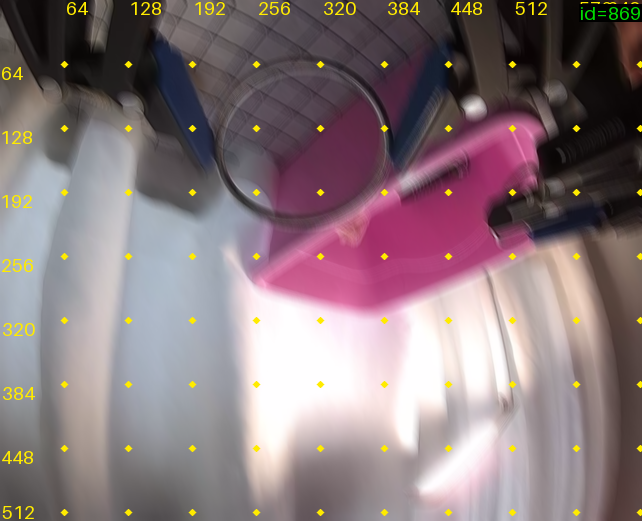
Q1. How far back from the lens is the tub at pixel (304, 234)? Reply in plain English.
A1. The camera is separated from the tub at pixel (304, 234) by 28.2 centimetres.

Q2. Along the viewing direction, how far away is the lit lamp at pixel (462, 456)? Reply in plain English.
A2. The lit lamp at pixel (462, 456) has a depth from the camera of 30.1 centimetres.

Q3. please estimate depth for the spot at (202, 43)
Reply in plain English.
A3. The distance between the lens and the spot at (202, 43) is 24.8 centimetres.

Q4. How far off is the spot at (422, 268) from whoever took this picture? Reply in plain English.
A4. In camera coordinates, the spot at (422, 268) has a depth of 44.4 centimetres.

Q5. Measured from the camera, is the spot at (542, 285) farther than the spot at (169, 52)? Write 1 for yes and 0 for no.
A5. 1

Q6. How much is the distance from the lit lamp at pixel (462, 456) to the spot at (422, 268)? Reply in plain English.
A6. The Euclidean distance from the lit lamp at pixel (462, 456) to the spot at (422, 268) measures 28.2 centimetres.

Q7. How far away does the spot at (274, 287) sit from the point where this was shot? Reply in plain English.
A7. Looking through the camera, the spot at (274, 287) is about 37.8 centimetres away.

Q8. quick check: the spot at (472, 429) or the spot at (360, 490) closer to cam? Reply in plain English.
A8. Comparing the spot at (472, 429) with the spot at (360, 490), the nearer to the camera is the spot at (360, 490).

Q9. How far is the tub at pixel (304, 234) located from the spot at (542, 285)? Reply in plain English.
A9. The distance separating the tub at pixel (304, 234) and the spot at (542, 285) is roughly 55.7 centimetres.

